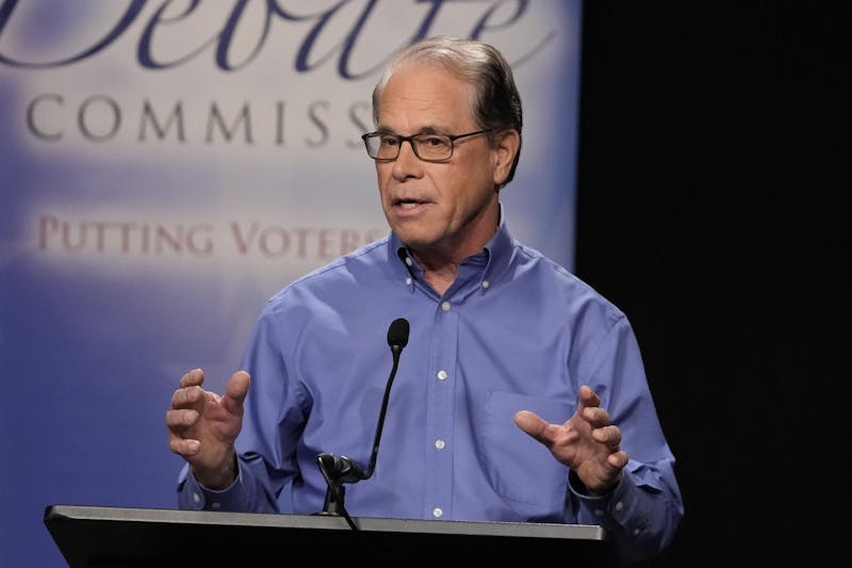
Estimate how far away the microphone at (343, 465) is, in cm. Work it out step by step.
Edges: (402, 317), (345, 521)
Actual size across the view ~ 23.1 cm
Size in pixels = sqrt((402 - 345)**2 + (521 - 317)**2) = 212 px
Focal length ~ 6520 px
Depth = focal length * actual size / size in pixels = 6520 * 23.1 / 212 = 710.4 cm
